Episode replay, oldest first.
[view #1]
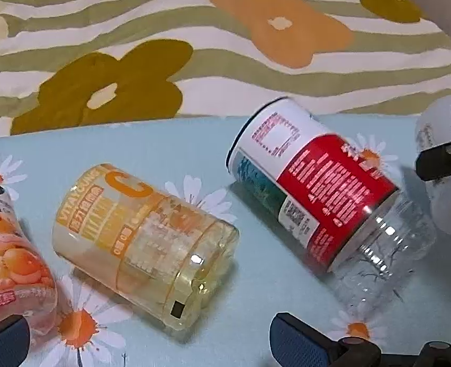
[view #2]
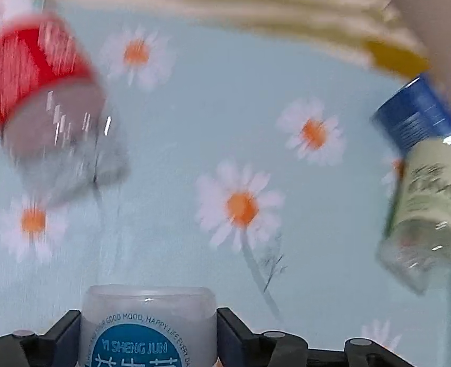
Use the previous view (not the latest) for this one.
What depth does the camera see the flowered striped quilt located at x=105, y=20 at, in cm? 68.0 cm
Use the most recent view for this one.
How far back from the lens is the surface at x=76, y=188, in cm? 21.0 cm
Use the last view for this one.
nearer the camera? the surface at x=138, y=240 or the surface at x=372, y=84 the surface at x=138, y=240
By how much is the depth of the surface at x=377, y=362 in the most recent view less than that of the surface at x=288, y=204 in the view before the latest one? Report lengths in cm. 12.4 cm
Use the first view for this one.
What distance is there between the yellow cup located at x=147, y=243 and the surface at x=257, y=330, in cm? 8.2 cm
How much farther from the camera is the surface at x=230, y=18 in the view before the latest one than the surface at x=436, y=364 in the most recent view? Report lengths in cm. 38.1 cm
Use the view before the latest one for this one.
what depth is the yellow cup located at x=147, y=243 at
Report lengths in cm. 16.9 cm
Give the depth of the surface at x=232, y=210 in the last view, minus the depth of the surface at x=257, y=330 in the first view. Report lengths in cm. 4.1 cm
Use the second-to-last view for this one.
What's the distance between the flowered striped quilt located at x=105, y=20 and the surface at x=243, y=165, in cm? 58.6 cm
